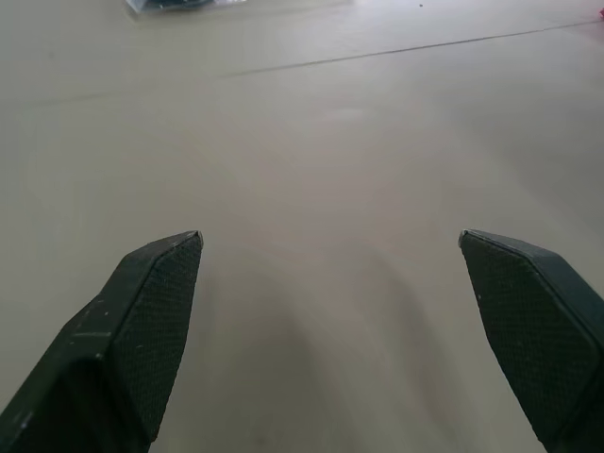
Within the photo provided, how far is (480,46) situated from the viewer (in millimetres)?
318

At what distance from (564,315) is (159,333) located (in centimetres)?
7.1

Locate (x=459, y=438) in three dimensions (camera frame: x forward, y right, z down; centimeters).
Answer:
(10.4, 4.4, 6.0)

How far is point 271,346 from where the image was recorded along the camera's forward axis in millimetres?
118

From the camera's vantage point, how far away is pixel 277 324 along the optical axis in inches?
4.90

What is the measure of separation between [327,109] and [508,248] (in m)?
0.170

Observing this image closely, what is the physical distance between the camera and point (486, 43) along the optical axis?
322 mm

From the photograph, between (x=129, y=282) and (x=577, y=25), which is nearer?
(x=129, y=282)

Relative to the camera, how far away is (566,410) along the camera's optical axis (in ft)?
0.198

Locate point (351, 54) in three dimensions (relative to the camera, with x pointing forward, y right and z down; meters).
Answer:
(0.293, 0.039, -0.137)

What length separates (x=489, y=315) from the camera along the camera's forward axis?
87 mm

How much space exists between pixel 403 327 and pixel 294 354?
1.54 inches

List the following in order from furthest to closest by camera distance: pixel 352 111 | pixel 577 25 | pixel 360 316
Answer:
pixel 577 25 > pixel 352 111 > pixel 360 316

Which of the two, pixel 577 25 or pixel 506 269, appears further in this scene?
pixel 577 25

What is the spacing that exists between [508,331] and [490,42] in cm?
33.2

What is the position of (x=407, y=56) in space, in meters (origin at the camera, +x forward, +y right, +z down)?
(0.296, 0.084, -0.138)

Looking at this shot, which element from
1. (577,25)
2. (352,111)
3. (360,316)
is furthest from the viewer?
(577,25)

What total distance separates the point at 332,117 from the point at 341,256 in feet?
0.353

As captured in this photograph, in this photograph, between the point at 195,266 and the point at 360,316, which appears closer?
the point at 195,266

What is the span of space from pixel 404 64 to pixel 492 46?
0.321 ft

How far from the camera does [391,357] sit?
12.1 centimetres

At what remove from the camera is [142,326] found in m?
0.065

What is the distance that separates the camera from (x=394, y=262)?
145 mm
